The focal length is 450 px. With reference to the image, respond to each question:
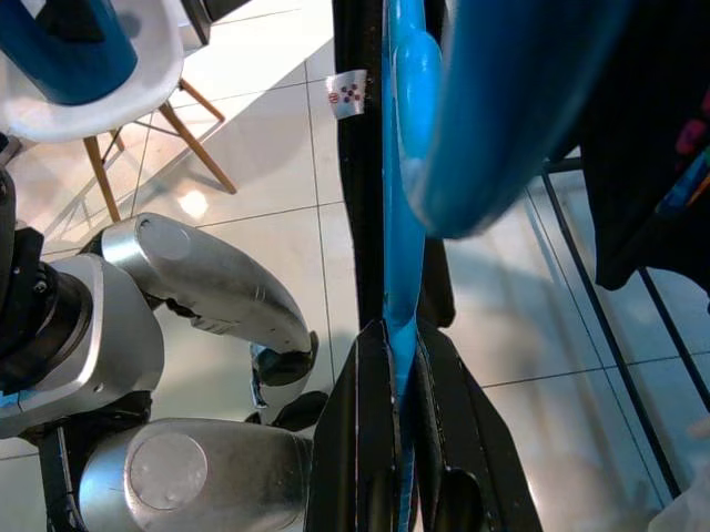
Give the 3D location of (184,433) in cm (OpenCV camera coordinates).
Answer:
(-11.3, 11.9, 29.4)

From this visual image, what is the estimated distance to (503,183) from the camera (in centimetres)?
6.3

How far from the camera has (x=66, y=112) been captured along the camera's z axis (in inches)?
36.63

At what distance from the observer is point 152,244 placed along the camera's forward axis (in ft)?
1.32

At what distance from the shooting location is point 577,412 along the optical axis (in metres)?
0.88

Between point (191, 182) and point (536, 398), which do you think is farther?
point (191, 182)

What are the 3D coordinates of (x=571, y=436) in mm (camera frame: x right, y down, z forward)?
(425, 354, 859)

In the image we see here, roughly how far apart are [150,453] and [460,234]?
0.28 m

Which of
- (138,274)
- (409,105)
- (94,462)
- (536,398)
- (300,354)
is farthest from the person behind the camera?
(536,398)

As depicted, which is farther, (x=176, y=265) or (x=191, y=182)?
(x=191, y=182)

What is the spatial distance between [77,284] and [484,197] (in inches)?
12.97

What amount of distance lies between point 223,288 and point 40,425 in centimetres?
19.7

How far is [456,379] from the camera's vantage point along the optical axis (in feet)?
0.26

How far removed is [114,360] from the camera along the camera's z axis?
31.1cm

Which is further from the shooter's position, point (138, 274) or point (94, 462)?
point (138, 274)

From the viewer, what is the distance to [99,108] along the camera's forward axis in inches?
36.53

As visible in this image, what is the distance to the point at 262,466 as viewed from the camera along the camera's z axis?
33.4 centimetres

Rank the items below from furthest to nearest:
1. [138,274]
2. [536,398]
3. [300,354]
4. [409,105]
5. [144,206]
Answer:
1. [144,206]
2. [536,398]
3. [300,354]
4. [138,274]
5. [409,105]

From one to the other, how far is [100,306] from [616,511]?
36.03 inches

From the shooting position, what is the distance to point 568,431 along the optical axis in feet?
2.83

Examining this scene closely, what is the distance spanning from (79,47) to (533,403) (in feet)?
3.72

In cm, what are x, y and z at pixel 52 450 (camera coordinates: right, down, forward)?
(-19.9, 13.0, 29.2)

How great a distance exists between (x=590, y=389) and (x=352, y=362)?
3.211 feet
